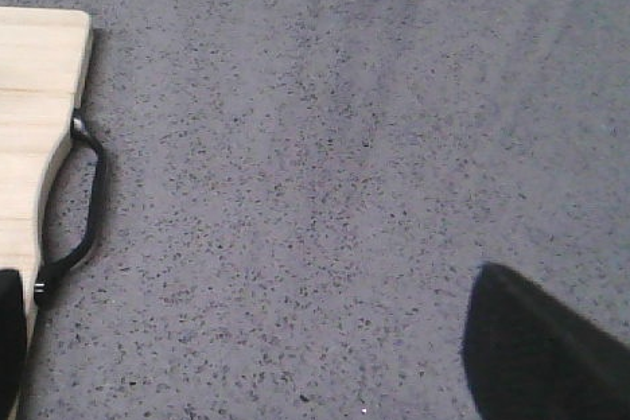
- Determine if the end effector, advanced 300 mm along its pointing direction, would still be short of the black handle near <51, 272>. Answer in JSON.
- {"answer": false}
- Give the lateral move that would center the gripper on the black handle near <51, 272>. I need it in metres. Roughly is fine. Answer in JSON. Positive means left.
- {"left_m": 0.09}
